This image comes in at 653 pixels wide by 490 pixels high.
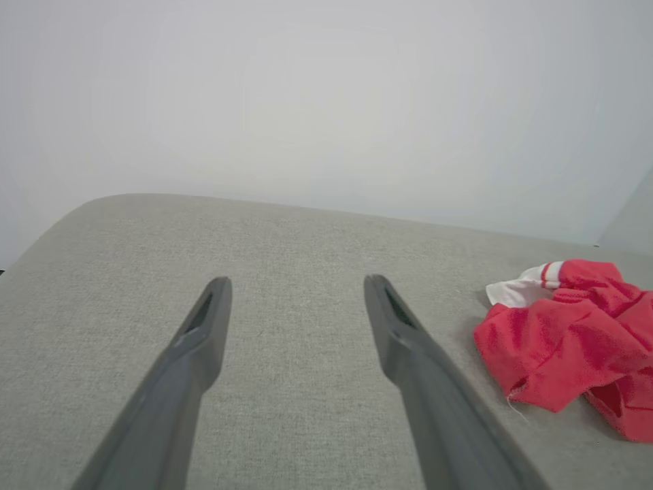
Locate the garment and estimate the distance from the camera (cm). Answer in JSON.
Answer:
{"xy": [606, 347], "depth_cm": 23.4}

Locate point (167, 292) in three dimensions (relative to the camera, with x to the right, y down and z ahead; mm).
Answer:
(-143, 44, 290)

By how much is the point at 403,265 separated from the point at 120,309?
0.280 metres

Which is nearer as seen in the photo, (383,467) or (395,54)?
(383,467)

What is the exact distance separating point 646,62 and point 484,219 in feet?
1.217

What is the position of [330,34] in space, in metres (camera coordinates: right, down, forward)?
(0.005, -0.316, 0.490)

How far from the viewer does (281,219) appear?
42.0cm

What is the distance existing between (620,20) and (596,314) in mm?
571

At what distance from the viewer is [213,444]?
0.658 feet

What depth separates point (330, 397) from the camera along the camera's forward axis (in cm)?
23.7

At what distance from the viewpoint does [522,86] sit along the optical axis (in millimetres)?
575

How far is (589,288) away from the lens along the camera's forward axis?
0.917 feet

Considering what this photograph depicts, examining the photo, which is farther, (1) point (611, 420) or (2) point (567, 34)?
(2) point (567, 34)

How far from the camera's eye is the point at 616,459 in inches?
9.58

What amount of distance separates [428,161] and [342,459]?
0.545m

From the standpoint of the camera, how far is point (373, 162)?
0.623m

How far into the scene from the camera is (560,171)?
0.686 m

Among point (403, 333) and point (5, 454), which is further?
point (5, 454)
